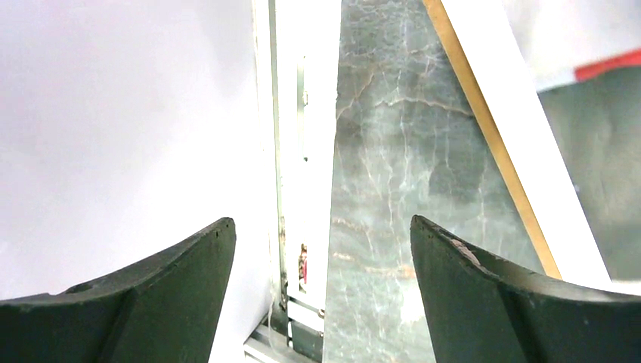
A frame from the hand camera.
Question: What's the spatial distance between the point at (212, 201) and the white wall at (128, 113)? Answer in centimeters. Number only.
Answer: 8.6

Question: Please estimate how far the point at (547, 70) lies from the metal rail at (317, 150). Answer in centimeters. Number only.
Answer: 11.7

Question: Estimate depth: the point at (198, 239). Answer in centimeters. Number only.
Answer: 11.2

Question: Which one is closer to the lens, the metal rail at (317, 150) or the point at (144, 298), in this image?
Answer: point at (144, 298)

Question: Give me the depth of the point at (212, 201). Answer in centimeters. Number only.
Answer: 22.9

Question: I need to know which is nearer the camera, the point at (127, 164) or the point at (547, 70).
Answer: point at (547, 70)

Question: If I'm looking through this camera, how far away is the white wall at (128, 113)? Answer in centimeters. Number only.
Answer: 15.9

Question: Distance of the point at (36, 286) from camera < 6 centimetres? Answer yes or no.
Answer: no

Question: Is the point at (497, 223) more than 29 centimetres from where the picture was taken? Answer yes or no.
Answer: no

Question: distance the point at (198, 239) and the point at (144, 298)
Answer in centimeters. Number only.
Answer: 3.9

